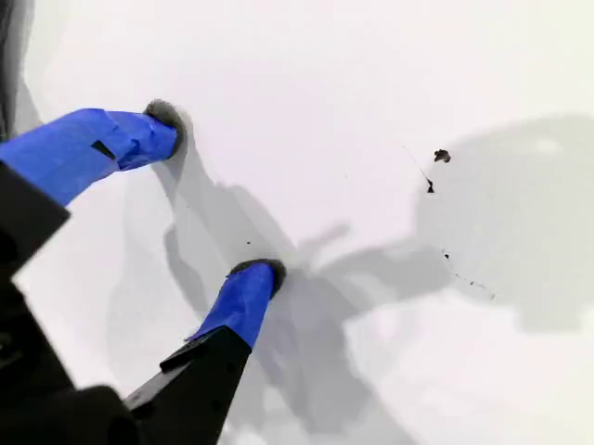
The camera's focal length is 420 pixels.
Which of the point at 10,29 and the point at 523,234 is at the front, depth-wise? point at 523,234
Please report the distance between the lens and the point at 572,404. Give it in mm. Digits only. 117
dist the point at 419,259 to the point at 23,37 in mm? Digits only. 150
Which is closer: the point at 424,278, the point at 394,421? point at 424,278
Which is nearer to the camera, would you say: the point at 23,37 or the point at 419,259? point at 419,259
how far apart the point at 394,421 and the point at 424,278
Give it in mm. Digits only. 57
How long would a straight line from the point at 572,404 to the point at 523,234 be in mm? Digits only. 54
